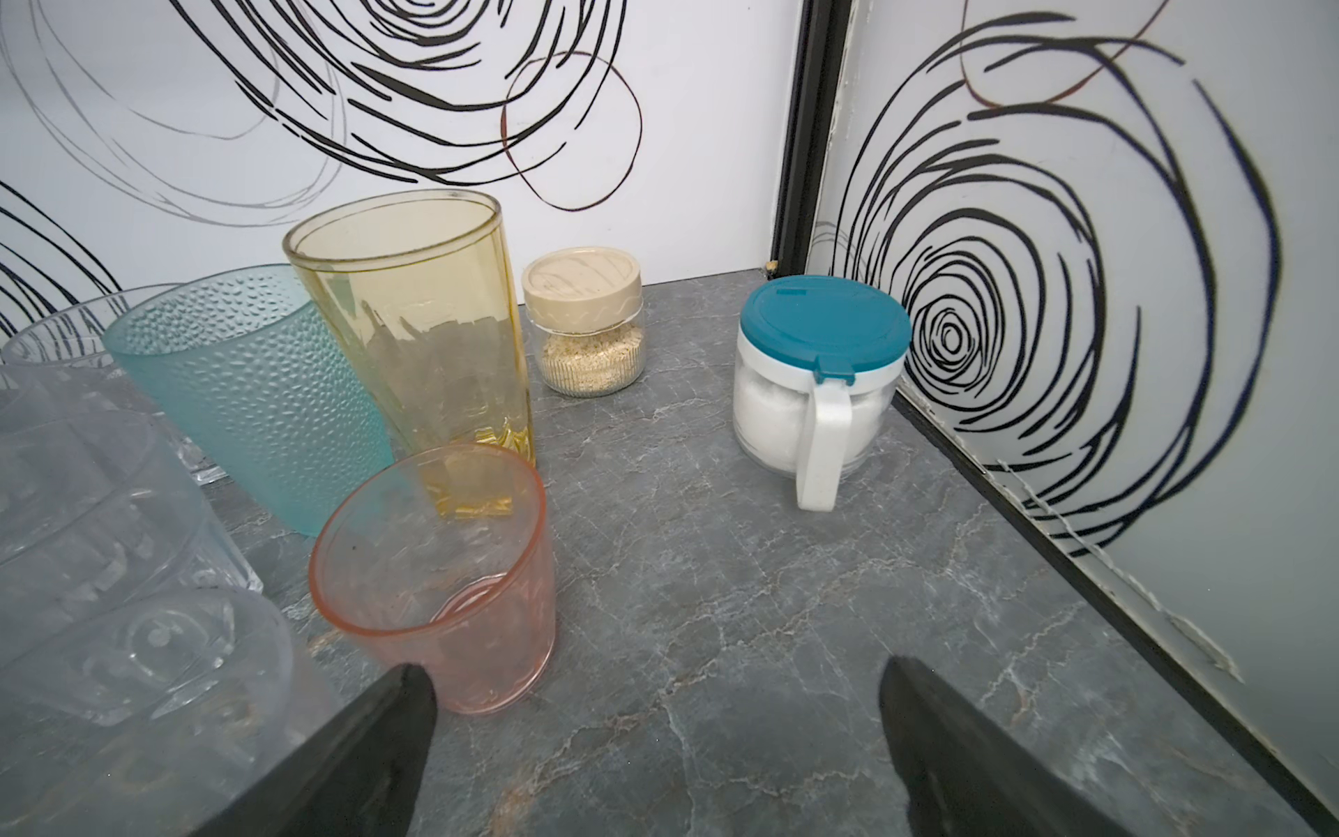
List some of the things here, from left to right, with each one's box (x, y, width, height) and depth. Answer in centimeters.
- blue textured cup: [103, 264, 290, 272], 18.3 cm
- clear plastic cup: [283, 188, 251, 274], 17.5 cm
- white jar with blue lid: [734, 276, 177, 235], 21.2 cm

